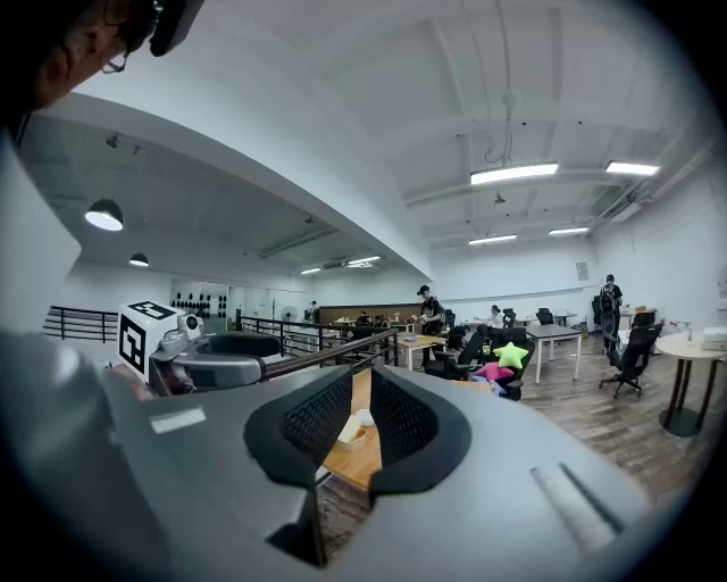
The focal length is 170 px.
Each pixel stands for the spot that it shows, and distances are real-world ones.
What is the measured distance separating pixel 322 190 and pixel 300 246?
194.41 inches

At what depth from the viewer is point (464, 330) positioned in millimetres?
4824

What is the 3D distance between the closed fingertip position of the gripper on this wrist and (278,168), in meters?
1.325

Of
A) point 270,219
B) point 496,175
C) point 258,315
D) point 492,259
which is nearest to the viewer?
point 496,175

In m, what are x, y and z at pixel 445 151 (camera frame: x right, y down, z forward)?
(1.432, -2.267, 2.271)

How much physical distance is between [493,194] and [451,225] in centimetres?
162.4

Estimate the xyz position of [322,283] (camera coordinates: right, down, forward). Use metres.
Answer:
(-1.581, -0.134, 6.957)

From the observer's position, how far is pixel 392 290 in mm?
6754

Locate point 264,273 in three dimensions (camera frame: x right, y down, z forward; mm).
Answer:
(-3902, -546, 6429)

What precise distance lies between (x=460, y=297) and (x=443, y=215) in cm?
307.8

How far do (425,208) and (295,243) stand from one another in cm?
414.3

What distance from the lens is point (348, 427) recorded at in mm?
618

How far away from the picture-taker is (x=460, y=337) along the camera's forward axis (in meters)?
4.591

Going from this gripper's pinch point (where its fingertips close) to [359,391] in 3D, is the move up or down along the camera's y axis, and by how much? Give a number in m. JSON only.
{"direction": "down", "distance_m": 0.668}

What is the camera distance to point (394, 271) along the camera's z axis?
6833 mm

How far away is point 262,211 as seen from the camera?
3.840m

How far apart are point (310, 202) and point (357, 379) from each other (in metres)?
1.515

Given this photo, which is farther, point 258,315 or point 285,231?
point 258,315

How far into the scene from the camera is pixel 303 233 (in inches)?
204.66

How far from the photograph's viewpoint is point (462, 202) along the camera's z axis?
3.514m

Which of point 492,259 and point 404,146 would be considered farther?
point 492,259

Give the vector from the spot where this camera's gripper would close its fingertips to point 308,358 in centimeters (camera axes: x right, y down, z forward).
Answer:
(-35.5, 44.6, 101.0)

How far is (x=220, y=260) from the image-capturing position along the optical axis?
5.355 m

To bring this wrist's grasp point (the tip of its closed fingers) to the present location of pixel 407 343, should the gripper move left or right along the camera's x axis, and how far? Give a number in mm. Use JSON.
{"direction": "right", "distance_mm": 771}

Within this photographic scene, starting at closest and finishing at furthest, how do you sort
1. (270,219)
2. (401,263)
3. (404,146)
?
(404,146) < (401,263) < (270,219)

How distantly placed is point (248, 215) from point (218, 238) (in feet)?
7.258

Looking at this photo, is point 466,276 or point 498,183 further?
point 466,276
